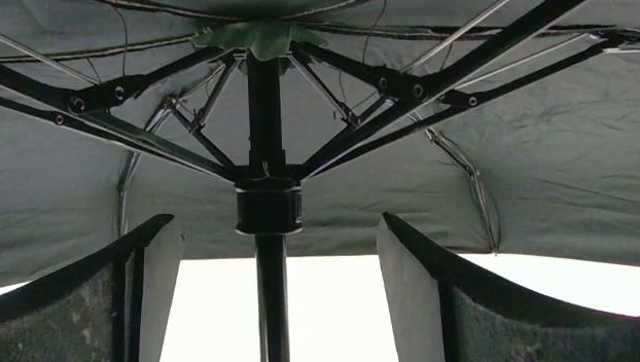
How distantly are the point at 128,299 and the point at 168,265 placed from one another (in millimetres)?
32

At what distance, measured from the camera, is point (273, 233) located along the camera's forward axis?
0.487ft

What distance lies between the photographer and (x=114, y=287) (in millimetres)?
93

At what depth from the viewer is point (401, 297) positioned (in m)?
0.118

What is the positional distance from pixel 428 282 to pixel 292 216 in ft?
0.208

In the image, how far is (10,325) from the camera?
6.0 centimetres

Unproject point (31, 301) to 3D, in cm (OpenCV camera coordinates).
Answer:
(-5.0, 2.1, 7.5)

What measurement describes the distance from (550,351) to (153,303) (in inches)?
3.90

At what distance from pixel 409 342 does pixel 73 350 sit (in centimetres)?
7.4

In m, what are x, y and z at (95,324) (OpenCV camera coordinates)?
(-0.044, 0.028, 0.084)

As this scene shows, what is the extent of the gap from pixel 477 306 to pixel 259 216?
8.8 cm

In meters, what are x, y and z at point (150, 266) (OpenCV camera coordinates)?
(-0.045, 0.023, 0.116)

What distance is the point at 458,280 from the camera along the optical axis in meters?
0.089

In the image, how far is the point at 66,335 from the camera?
0.241ft

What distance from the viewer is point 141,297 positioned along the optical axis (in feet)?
0.357

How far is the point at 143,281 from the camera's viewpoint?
0.110 meters

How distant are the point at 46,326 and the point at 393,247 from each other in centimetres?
8.6

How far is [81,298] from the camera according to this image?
0.262 feet
